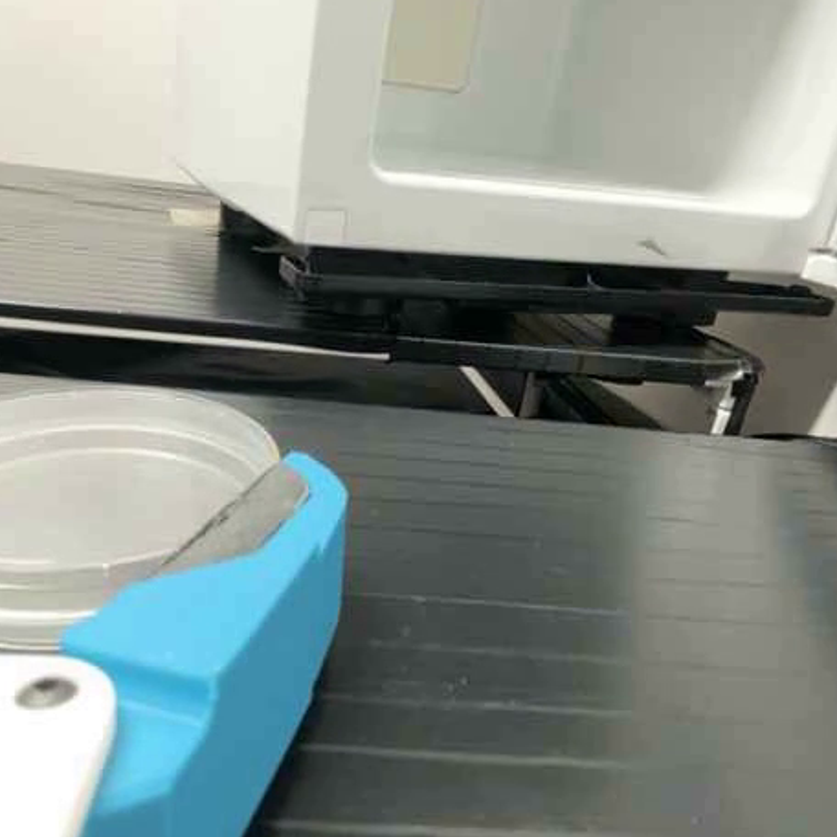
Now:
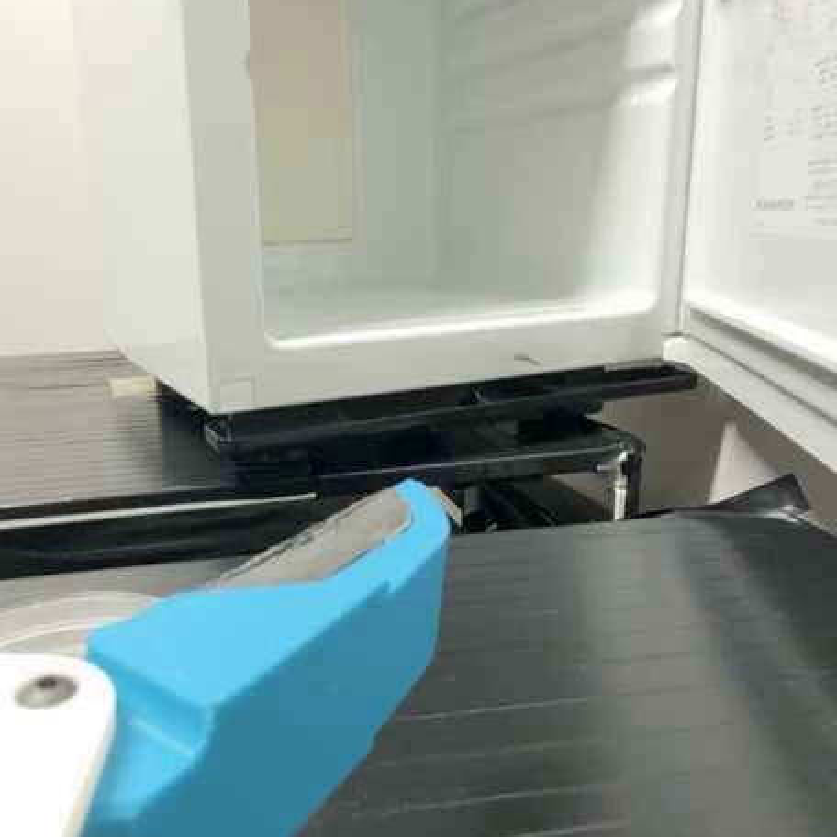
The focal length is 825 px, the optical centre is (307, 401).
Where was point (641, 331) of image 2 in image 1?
[785, 240]
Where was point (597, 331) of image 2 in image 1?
[738, 230]
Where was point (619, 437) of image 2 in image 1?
[736, 354]
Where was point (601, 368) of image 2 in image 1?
[725, 274]
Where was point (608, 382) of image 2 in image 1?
[730, 291]
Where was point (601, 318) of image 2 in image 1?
[745, 216]
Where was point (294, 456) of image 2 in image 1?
[371, 309]
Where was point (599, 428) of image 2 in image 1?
[707, 341]
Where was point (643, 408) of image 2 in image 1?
[753, 328]
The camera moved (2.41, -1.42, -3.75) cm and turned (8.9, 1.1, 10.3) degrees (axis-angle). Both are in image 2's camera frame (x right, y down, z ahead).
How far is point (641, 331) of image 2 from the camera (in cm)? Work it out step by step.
Match in image 1: (785, 240)
Lens distortion: small
Corrected for the turn = (785, 240) rotated by (-8.9, -1.1, -10.3) degrees = (729, 292)
Shift in x = 729 - 641 = 88 px
Pixels from centre = 729 - 307 = 422 px
Depth = (focal length * move right - pixels from centre * move ahead) / shift = (825 * 2.41 - 422 * (-3.75)) / 88 = (1988.25 - (-1582.5)) / 88 = 3570.75 / 88 = 40.6 cm
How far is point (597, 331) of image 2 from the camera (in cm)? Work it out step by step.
Match in image 1: (738, 230)
Lens distortion: small
Corrected for the turn = (738, 230) rotated by (-8.9, -1.1, -10.3) degrees = (682, 291)
Shift in x = 682 - 597 = 85 px
Pixels from centre = 682 - 307 = 375 px
Depth = (focal length * move right - pixels from centre * move ahead) / shift = (825 * 2.41 - 375 * (-3.75)) / 85 = (1988.25 - (-1406.25)) / 85 = 3394.5 / 85 = 39.9 cm
